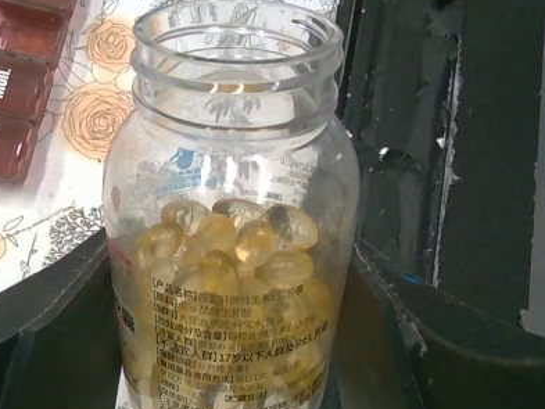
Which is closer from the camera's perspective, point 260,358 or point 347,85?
point 260,358

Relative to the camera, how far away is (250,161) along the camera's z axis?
0.283ft

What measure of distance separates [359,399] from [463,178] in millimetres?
224

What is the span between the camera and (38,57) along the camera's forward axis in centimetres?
24.1

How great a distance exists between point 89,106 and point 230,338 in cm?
19.7

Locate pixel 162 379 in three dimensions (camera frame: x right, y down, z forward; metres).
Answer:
(-0.022, 0.034, 0.108)

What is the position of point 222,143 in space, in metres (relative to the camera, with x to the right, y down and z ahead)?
(-0.008, -0.009, 0.084)

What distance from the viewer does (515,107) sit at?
0.323m

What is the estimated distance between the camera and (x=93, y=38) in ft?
0.882

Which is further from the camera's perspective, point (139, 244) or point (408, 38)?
point (408, 38)

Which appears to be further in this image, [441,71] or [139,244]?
[441,71]

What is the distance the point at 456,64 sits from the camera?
319 mm

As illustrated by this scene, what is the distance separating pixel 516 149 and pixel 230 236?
0.274 meters

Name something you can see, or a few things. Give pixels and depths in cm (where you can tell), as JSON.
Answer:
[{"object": "containers", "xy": [9, 51], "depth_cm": 23.6}, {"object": "open clear bottle", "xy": [233, 147]}]

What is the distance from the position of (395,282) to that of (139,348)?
0.051 meters

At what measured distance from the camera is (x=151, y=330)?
103 mm

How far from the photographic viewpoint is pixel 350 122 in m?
0.298

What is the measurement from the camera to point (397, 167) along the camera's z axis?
11.83 inches
